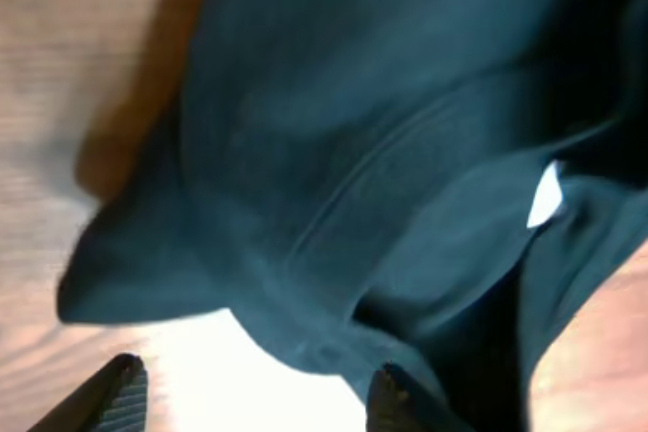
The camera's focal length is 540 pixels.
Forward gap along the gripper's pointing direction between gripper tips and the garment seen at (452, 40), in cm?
6.9 cm
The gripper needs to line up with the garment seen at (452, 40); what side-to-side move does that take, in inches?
right by 1.9 in
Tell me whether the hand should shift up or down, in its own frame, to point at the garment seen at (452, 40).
up
